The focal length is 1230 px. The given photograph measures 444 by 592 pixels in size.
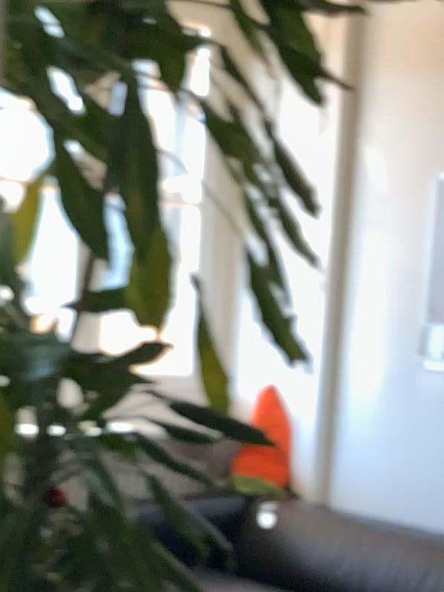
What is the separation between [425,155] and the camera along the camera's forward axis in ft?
15.0

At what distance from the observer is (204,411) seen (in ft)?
5.14

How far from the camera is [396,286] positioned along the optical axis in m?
4.67

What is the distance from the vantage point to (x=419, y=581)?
3683 mm

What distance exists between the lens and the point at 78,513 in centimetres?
143

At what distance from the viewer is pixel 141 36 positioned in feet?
4.80

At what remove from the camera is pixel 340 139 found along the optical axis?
4.82 m

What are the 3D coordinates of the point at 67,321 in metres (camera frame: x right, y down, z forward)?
(-0.22, 0.04, 1.75)

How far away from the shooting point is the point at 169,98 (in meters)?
1.66

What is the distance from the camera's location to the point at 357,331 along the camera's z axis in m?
4.85
